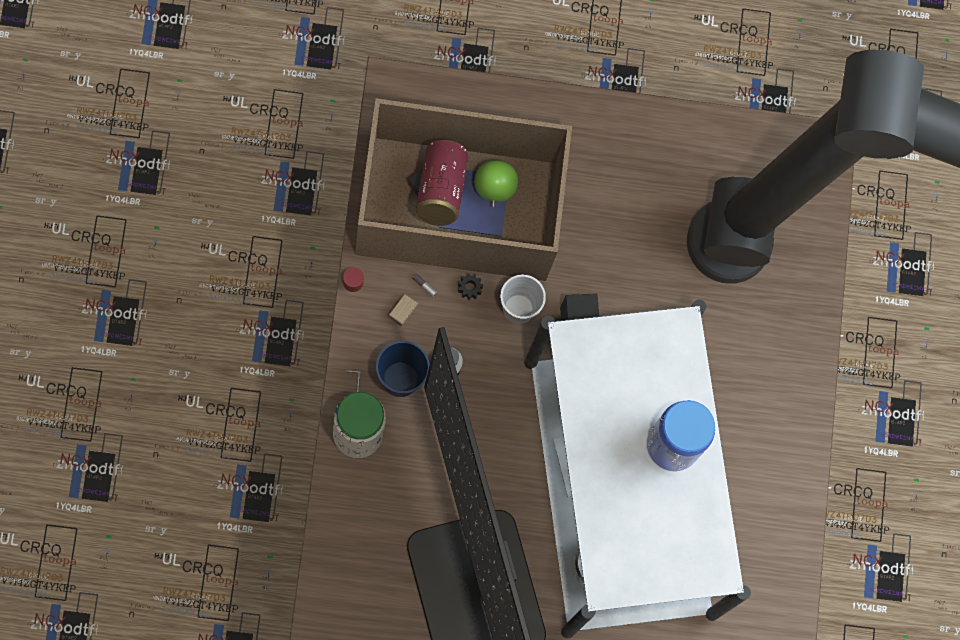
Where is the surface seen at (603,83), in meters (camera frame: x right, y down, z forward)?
(0.241, -0.461, 4.577)

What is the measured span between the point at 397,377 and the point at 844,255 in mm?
736

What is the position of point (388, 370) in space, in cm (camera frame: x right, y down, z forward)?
(-14.1, 7.8, 360.6)

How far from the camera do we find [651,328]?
3387 millimetres

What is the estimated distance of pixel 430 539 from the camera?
11.623 feet

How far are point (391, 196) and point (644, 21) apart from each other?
3.670 feet

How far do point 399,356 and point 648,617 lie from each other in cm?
54.7

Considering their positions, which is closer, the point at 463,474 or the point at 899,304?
the point at 463,474

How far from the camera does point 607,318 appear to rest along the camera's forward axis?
3.385m

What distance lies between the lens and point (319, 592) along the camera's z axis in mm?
3521

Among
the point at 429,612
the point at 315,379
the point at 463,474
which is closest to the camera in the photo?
the point at 463,474

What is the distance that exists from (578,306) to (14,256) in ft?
4.341

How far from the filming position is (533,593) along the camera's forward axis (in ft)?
11.598

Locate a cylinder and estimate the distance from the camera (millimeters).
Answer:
[353,279], 3610 millimeters

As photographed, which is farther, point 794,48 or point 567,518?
point 794,48

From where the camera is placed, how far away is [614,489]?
332.6 centimetres

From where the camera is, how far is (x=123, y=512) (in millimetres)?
4306

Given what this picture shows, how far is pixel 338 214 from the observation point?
4.472m
